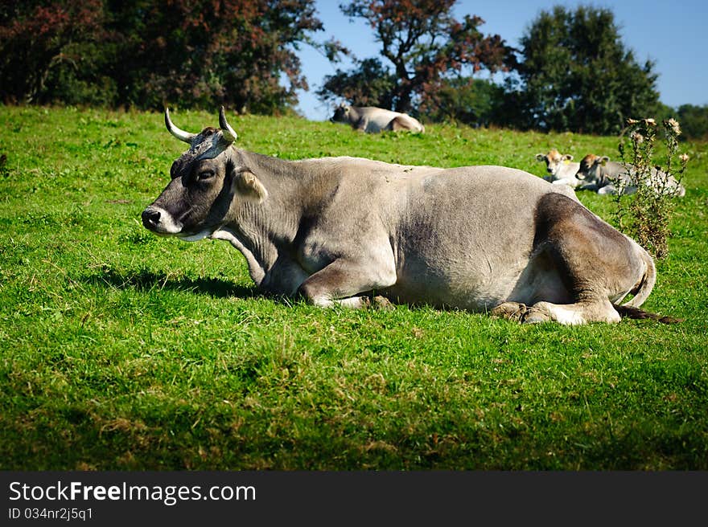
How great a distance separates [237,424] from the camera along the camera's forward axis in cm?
530

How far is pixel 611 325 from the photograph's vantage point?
805 centimetres

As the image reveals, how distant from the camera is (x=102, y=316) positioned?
7.23 m

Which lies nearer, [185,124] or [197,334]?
[197,334]

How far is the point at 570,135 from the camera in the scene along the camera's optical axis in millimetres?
28188

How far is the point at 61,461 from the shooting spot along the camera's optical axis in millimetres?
4875

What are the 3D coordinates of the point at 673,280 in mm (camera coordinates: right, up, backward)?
(4828, -262, -11250)

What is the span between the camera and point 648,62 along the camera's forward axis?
54469mm

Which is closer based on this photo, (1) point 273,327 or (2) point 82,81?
(1) point 273,327

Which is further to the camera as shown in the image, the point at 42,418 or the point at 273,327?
the point at 273,327

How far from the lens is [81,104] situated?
131 ft

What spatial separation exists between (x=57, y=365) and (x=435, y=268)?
4220 mm

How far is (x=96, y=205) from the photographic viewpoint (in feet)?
47.1

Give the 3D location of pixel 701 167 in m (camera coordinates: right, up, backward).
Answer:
(10.80, 2.99, -23.08)

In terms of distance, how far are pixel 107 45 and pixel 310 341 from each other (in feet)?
128

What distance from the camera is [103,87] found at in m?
42.5

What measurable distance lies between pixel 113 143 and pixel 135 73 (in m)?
23.8

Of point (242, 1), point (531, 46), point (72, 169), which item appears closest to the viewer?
point (72, 169)

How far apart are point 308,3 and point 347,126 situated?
1764 centimetres

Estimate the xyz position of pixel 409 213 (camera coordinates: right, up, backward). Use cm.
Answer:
(65, 59, -877)

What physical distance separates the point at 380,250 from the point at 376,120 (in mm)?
20834

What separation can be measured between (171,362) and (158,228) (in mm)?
2658

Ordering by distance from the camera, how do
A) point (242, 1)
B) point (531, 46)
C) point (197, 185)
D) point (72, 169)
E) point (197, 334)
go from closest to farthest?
point (197, 334) < point (197, 185) < point (72, 169) < point (242, 1) < point (531, 46)
